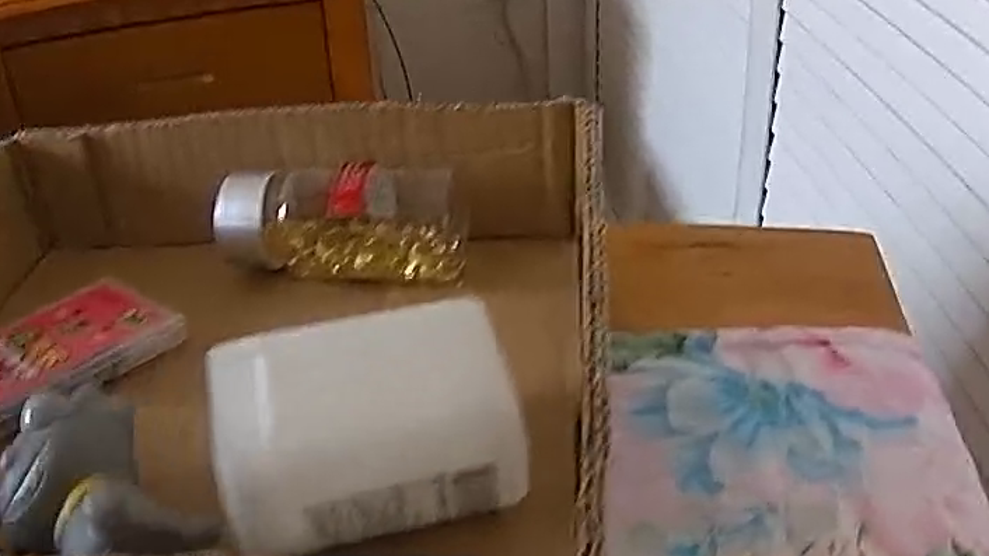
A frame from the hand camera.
Poking the red card pack so it drifts away from the jar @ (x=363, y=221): right or left side, as the camera sees it? right
From the camera's view, is it untrue that the red card pack is not to the right of the jar? no
